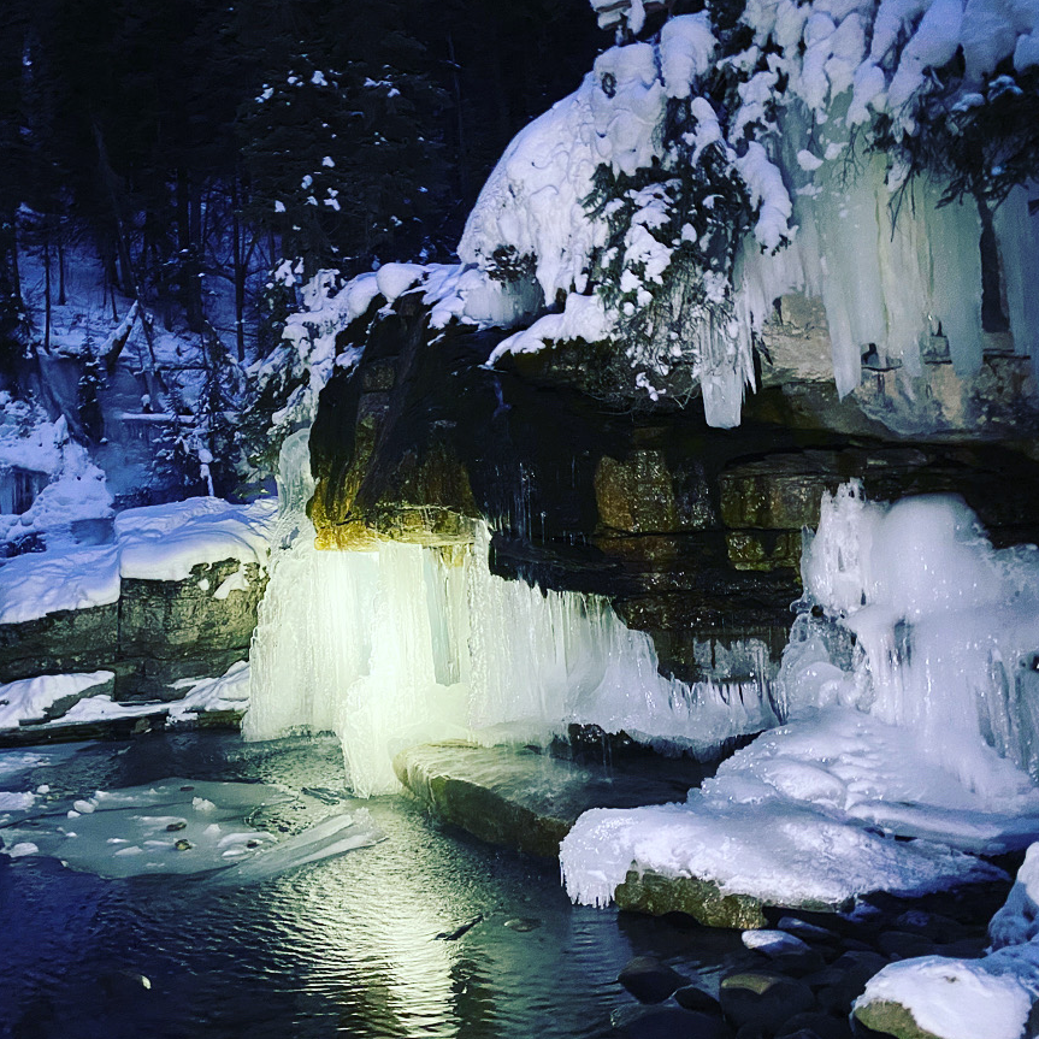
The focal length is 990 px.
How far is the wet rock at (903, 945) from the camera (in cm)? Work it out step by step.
Edge pixels: (878, 943), (935, 943)
True size ≈ 28.7 cm
Size in pixels = 935 − 878 = 57 px
Distance from the camera = focal length × true size / size in pixels = 990 × 28.7 / 57 = 498.5 cm
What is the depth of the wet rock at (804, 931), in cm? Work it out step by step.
Edge pixels: (778, 921), (837, 942)
True size ≈ 34.2 cm
Size in pixels = √((837 − 778)² + (942 − 921)²) = 63 px
Distance from the camera = focal length × true size / size in pixels = 990 × 34.2 / 63 = 537.4 cm
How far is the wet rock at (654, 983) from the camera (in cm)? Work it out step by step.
Edge pixels: (617, 977), (691, 981)
True size ≈ 38.1 cm
Size in pixels = √((691 − 617)² + (981 − 977)²) = 74 px
Distance from the camera = focal length × true size / size in pixels = 990 × 38.1 / 74 = 509.7 cm
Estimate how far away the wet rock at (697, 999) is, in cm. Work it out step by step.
Edge pixels: (673, 994), (721, 1008)
True size ≈ 24.8 cm
Size in pixels = √((721 − 673)² + (1008 − 994)²) = 50 px
Distance from the camera = focal length × true size / size in pixels = 990 × 24.8 / 50 = 491.0 cm
